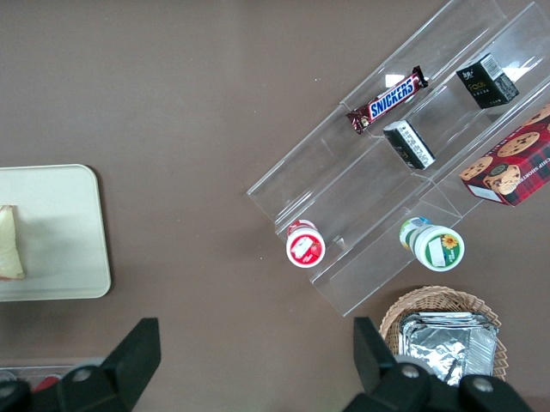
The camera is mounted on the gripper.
Operator: Please report the distance between the lens and point 309,336. I need it in inches. Round it.
Robot: 26 inches
Operator: Find the distance between point 363,289 and the camera. I need it in inches. Round it.
Robot: 21 inches
Operator: Please report the distance between the lens and point 141,160. I need it in inches. Round it.
Robot: 24 inches
Operator: For this image, determine the depth of point 336,75. I need it in inches. Round it.
Robot: 23 inches
Operator: Estimate depth: point 113,101. I need it in inches. Round it.
Robot: 24 inches
Operator: Less than 16 inches between the lens and point 107,108?
Robot: No
Operator: What's the straight distance from point 107,108 over to point 309,336 in inches? Round it.
Robot: 22 inches
Operator: How far away does point 229,256 sit from the point where this was shot in inches? Round it.
Robot: 25 inches
